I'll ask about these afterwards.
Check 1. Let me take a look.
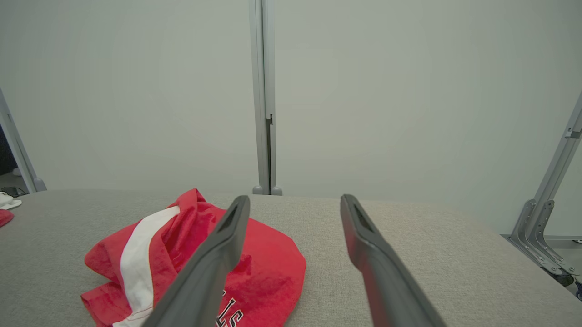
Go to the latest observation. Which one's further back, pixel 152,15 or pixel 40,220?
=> Pixel 152,15.
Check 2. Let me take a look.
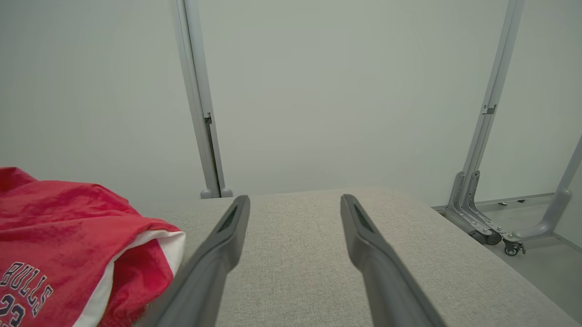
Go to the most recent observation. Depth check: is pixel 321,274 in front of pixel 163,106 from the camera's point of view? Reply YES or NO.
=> YES.
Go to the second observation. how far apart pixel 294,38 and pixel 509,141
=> 956 mm.
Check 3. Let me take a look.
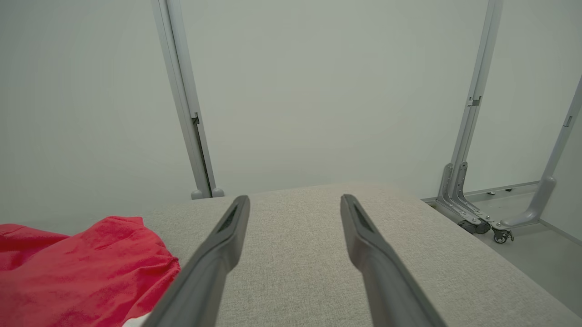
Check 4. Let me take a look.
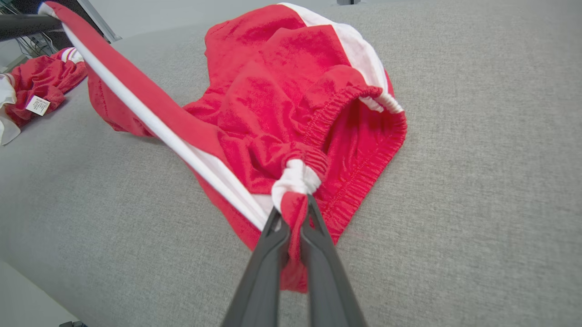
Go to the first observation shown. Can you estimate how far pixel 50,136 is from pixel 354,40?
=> 1143 mm.
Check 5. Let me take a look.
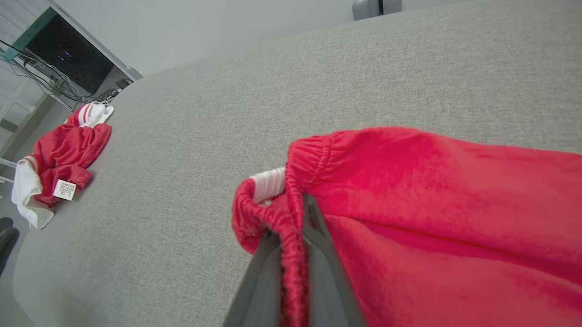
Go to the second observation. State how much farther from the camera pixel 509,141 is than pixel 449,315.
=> 670 mm.
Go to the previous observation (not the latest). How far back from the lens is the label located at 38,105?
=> 324 mm.
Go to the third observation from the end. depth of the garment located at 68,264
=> 221 mm.
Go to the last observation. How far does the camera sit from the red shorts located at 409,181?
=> 136 mm.
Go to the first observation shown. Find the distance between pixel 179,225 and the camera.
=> 235 mm.
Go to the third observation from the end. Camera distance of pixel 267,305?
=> 223 mm.
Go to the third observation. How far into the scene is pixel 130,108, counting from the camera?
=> 651 mm.
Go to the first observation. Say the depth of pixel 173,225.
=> 228 mm.
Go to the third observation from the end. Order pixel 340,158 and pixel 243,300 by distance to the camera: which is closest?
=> Pixel 243,300.
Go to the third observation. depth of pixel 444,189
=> 979 mm.
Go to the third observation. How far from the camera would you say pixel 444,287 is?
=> 239 mm.
